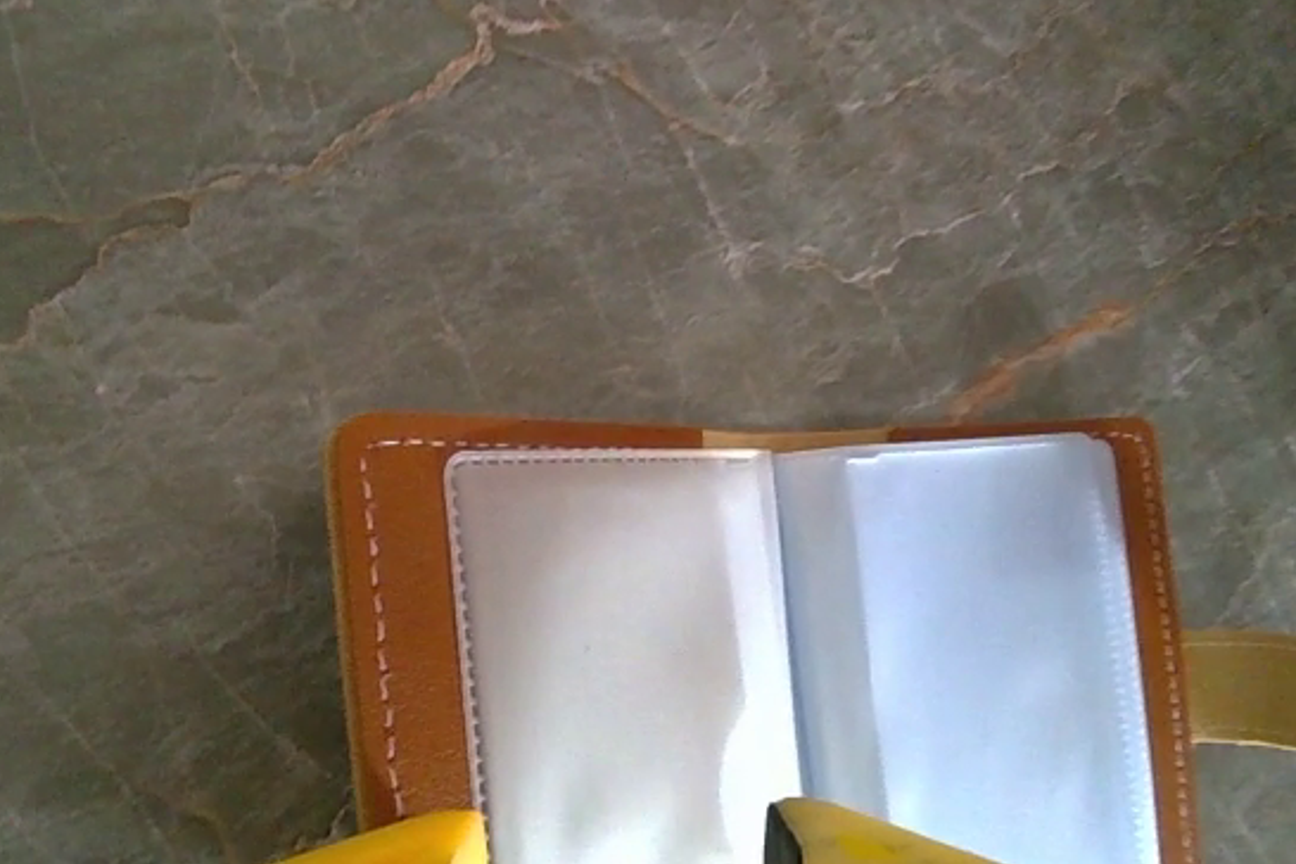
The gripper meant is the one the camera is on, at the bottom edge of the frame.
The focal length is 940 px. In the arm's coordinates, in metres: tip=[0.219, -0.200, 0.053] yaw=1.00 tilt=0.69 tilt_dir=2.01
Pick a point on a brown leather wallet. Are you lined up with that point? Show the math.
Brown leather wallet: at (397, 649)
Going straight down, the gripper lands at: (573, 822)
Error right in the image: about -0.022 m
Error up in the image: about 0.021 m
Image right, in the arm's axes = (cos(yaw), sin(yaw)) = (cos(1.00), sin(1.00)) = (0.540, 0.841)
Image up, in the arm's axes = (-sin(yaw), cos(yaw)) = (-0.841, 0.540)
Move = error right * image right + error up * image up = -0.022 * (0.540, 0.841) + 0.021 * (-0.841, 0.540) = (-0.030, -0.007) m
Target = tip + move = (0.219, -0.200) + (-0.030, -0.007) = (0.189, -0.207) m
Distance to move = sqrt((-0.030)^2 + (-0.007)^2) = 0.031 m
Lined up (within 0.02 m)? 0.031 >= 0.02, so no
